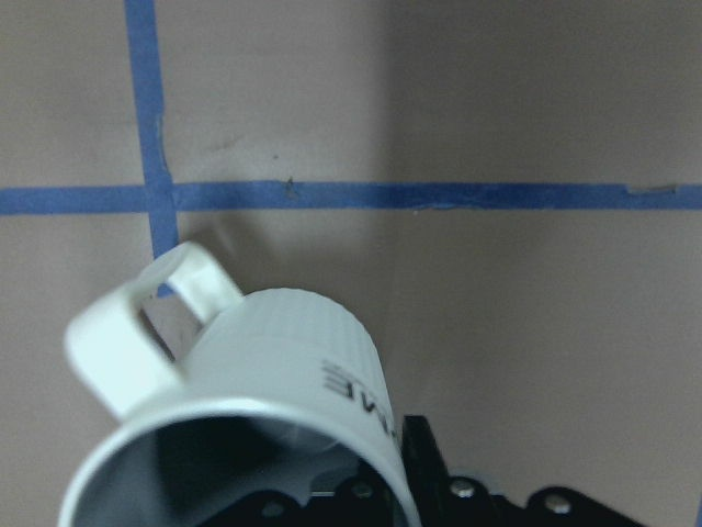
Question: For this photo, is the surface at (445, 505) or the surface at (569, 166) closer to the camera?
Answer: the surface at (445, 505)

Question: Estimate the camera's range to the surface at (310, 51). Say it as you would aloud.
Answer: nineteen centimetres

Question: What is the depth value of the surface at (534, 31)? Say it as you would aloud.
Answer: nineteen centimetres

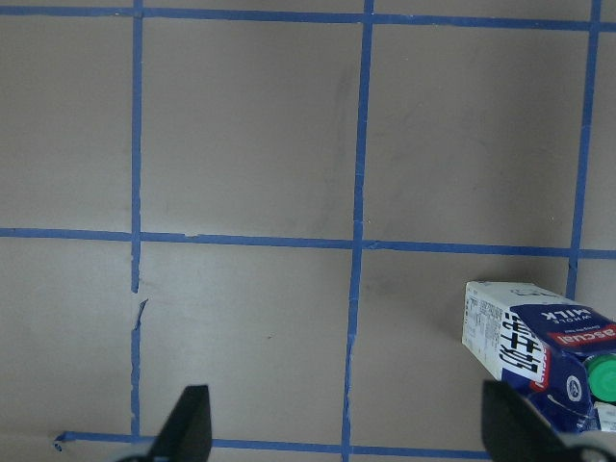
Question: For this photo, is the surface at (423, 270) or the surface at (492, 427) closer to the camera?
Answer: the surface at (492, 427)

Question: Estimate the camera's range to the surface at (452, 218). Say it as you would aloud.
Answer: forty-nine centimetres

Question: What is the depth value of the surface at (557, 21)? Say it as you would aloud.
Answer: forty-six centimetres

